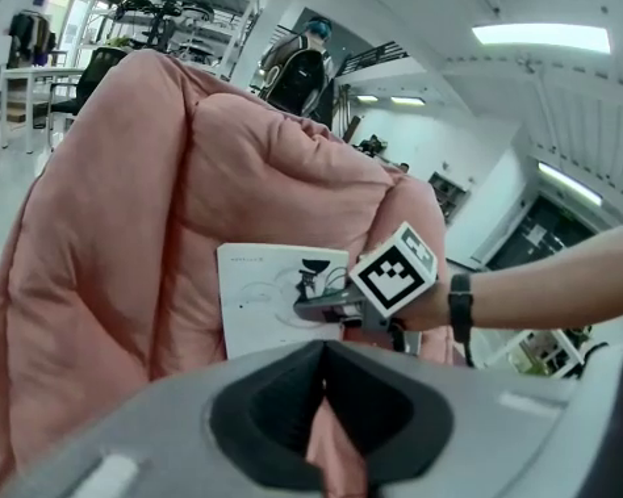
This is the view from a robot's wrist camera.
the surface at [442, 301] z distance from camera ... 8.0 in.
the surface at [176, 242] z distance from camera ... 9.6 in.
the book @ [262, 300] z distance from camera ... 11.4 in.
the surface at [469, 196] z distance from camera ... 103.4 in.
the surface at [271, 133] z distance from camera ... 9.7 in.
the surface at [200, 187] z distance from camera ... 9.3 in.
